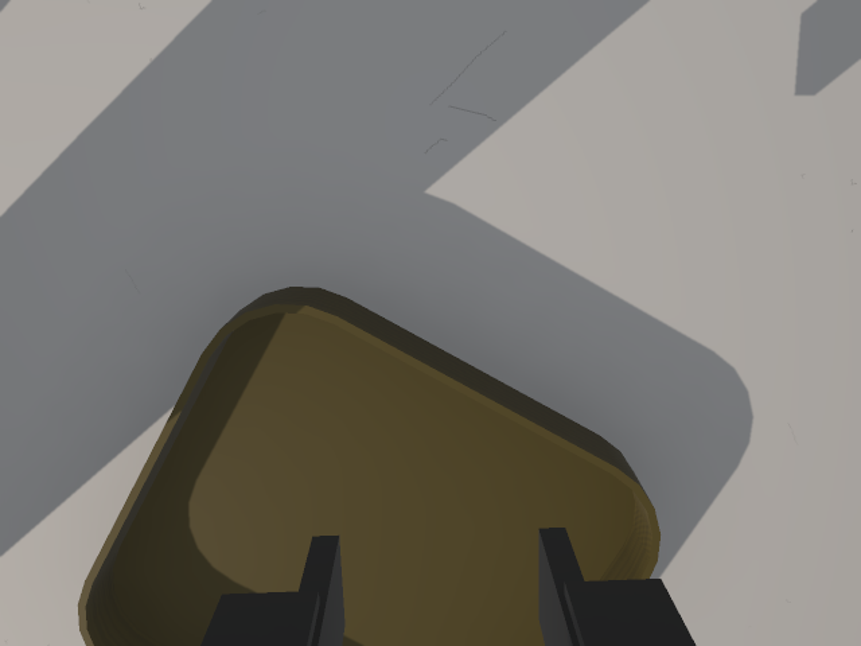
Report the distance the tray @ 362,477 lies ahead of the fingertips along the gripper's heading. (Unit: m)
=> Something like 0.08 meters.
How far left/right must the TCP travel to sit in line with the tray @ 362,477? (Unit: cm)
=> About 2 centimeters left, I think.
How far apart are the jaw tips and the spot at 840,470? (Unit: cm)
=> The fingertips are 14 centimeters from the spot at 840,470.
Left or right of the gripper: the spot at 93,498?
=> The answer is left.
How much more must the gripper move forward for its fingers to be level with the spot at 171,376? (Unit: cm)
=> The spot at 171,376 is 8 centimeters ahead.
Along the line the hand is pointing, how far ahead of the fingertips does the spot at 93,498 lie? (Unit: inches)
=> About 3 inches, forward only.
